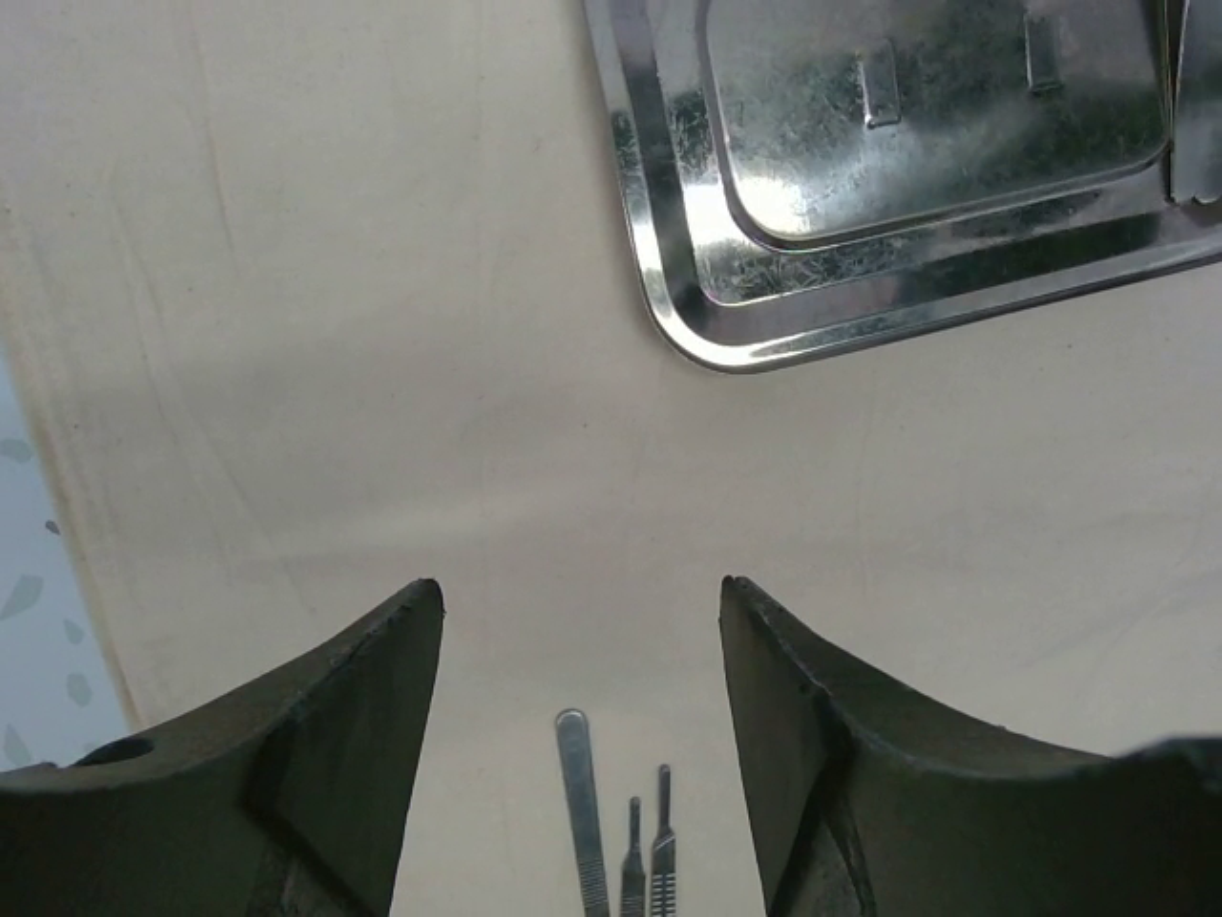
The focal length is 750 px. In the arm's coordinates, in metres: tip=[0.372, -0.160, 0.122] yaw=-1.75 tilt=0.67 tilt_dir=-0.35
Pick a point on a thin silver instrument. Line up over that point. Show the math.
Thin silver instrument: pixel (569, 725)
Going straight down, the gripper lands at: (552, 481)
Offset right in the picture ~ 0.006 m
Offset up in the picture ~ -0.090 m
Picture right, in the arm's axes = (cos(yaw), sin(yaw)) = (cos(-1.75), sin(-1.75)) = (-0.178, -0.984)
Picture up, in the arm's axes = (-sin(yaw), cos(yaw)) = (0.984, -0.178)
Move = offset right * picture right + offset up * picture up = 0.006 * (-0.178, -0.984) + (-0.090) * (0.984, -0.178) = (-0.090, 0.010) m
Goal = tip + move = (0.372, -0.160) + (-0.090, 0.010) = (0.282, -0.150) m
Length of the move = sqrt((-0.090)**2 + 0.010**2) = 0.091 m
Lined up before the move (within 0.02 m)? 0.091 >= 0.02, so no
